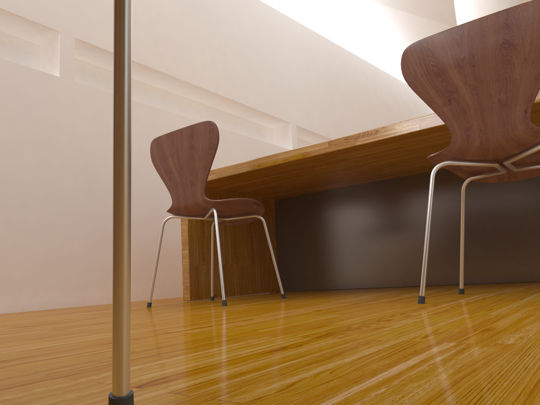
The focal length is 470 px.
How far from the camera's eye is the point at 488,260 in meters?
2.12

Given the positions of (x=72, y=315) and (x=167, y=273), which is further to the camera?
(x=167, y=273)

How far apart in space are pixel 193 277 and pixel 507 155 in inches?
60.2

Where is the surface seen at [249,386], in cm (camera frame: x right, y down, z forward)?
(-2, 15, 39)

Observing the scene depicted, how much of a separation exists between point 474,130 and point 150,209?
2.09m

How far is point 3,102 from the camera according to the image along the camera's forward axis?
223cm

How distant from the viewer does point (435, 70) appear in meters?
1.22

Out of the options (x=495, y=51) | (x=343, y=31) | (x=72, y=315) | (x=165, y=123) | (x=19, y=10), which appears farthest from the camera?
(x=343, y=31)

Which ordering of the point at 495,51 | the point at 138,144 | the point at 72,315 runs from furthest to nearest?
1. the point at 138,144
2. the point at 72,315
3. the point at 495,51

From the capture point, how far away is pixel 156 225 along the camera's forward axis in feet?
9.39

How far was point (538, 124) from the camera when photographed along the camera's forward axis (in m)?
1.64

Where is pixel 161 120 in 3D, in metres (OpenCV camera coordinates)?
(-0.70, -0.53, 3.02)

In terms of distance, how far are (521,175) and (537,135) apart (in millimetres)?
308

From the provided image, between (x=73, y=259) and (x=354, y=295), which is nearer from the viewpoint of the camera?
(x=354, y=295)

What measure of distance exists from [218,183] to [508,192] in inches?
52.7

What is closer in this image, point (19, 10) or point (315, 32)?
point (19, 10)

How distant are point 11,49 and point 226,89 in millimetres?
1511

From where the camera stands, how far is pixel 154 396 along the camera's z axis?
1.23ft

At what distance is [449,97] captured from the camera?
3.95 feet

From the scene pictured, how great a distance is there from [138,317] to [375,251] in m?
1.48

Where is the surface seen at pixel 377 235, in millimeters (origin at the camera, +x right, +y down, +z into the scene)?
(566, 176, 2453)

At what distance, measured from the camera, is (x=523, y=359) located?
43 centimetres

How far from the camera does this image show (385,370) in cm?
42
